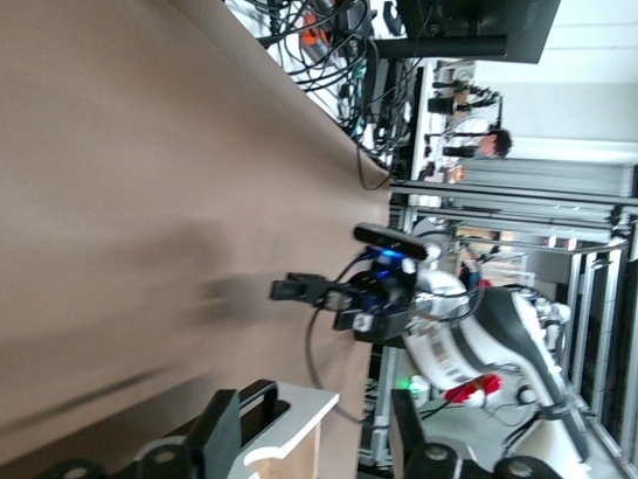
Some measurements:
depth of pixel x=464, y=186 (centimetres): 149.0
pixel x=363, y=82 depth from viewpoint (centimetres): 110.9
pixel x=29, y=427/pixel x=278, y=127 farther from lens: pixel x=278, y=127
